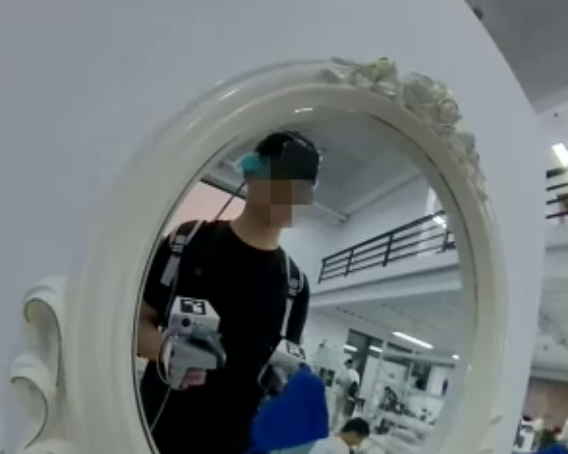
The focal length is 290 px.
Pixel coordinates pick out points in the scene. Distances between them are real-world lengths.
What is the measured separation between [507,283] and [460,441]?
0.881 ft

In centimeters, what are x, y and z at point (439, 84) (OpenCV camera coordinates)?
(20.7, -21.9, 39.3)

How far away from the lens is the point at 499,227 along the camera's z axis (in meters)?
0.450

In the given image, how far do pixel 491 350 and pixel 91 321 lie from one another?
0.499 meters

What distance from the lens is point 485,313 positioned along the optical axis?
0.371 m

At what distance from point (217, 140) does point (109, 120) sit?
100 millimetres

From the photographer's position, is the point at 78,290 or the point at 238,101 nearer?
the point at 78,290

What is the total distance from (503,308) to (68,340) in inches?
21.26

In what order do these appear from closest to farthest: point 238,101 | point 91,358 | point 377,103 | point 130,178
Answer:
point 91,358 → point 130,178 → point 238,101 → point 377,103

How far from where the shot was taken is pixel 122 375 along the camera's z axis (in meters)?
0.214

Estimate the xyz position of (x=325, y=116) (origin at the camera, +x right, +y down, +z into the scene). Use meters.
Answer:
(0.049, -0.142, 0.385)

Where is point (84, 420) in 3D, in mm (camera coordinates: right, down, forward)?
(-169, 136, 181)

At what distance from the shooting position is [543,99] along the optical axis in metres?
2.871

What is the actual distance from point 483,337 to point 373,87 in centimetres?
39.0

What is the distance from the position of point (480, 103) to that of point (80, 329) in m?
0.729

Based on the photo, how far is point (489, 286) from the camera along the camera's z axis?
379 mm

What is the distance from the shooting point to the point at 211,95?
0.294m

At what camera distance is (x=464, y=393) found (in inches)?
13.22

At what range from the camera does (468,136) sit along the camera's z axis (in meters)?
0.398

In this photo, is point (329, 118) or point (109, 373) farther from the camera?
point (329, 118)

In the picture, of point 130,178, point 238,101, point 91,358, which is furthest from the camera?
point 238,101

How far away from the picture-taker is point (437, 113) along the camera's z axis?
390mm
